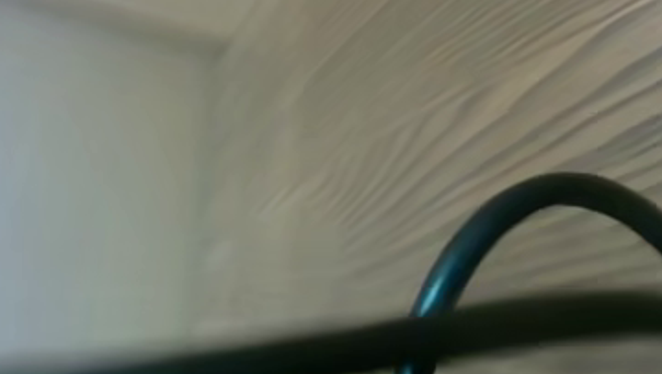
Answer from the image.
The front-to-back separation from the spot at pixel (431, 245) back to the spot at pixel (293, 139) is 24 cm.
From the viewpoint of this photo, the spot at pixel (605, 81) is 20 cm away.
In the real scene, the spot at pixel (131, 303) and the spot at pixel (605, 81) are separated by 76 cm, point to point.
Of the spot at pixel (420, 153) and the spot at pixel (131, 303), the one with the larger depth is the spot at pixel (131, 303).
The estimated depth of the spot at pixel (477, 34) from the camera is 28 cm.
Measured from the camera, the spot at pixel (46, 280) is 81 cm away.
